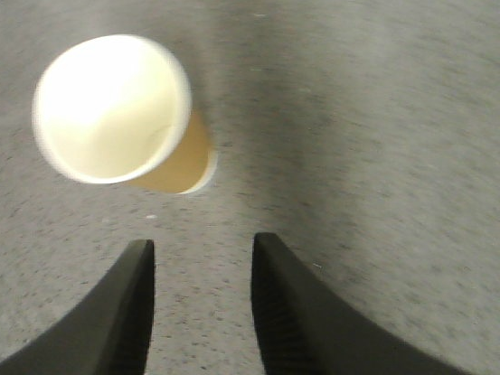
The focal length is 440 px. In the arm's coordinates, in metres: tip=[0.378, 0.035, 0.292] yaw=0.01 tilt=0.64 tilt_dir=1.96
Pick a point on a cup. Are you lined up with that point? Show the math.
Cup: pixel (115, 118)
Going straight down, the gripper lands at: (272, 257)
Offset right in the image ≈ -0.083 m
Offset up in the image ≈ 0.081 m
Image right, in the arm's axes = (cos(yaw), sin(yaw)) = (cos(0.01), sin(0.01)) = (1.000, 0.010)
Image up, in the arm's axes = (-sin(yaw), cos(yaw)) = (-0.010, 1.000)
Move = offset right * image right + offset up * image up = -0.083 * (1.000, 0.010) + 0.081 * (-0.010, 1.000) = (-0.084, 0.080) m
New position = tip + move = (0.378, 0.035) + (-0.084, 0.080) = (0.294, 0.115) m
Length of the move = sqrt((-0.084)^2 + 0.080^2) = 0.116 m
Lined up (within 0.02 m)? 0.116 >= 0.02, so no
